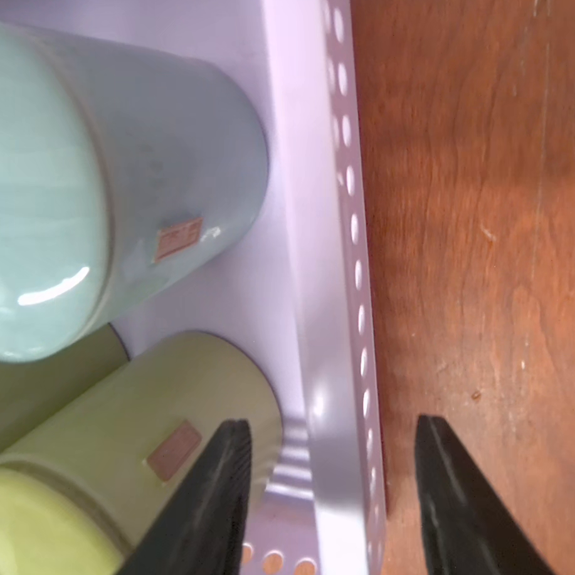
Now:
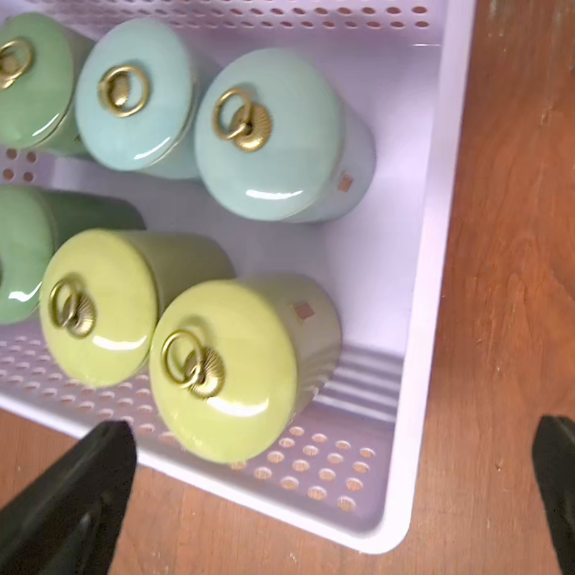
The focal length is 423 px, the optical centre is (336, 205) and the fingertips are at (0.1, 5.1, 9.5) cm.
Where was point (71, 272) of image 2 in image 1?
out of view
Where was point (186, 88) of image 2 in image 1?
out of view
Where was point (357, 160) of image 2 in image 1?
[202, 177]
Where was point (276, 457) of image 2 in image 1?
out of view
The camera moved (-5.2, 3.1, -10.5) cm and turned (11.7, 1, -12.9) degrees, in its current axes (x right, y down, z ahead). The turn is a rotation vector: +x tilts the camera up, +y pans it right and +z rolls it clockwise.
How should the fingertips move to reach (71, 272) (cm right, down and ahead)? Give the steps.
In image 1: out of view, so can't triangulate
Depth by eye ≈ 21.7 cm
Right of the camera ≈ -13.6 cm
Down from the camera ≈ 3.2 cm
Offset = (right, down, depth) - fingertips = (-13.6, 3.2, 21.7) - (0.1, 5.1, 9.5) = (-13.7, -1.9, 12.2) cm
Between the fingers? no
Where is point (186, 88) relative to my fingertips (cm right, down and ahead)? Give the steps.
In image 1: out of view, so can't triangulate
Depth by eye ≈ 21.3 cm
Right of the camera ≈ -7.5 cm
Down from the camera ≈ -5.5 cm
Offset = (right, down, depth) - fingertips = (-7.5, -5.5, 21.3) - (0.1, 5.1, 9.5) = (-7.6, -10.6, 11.8) cm
Between the fingers? no
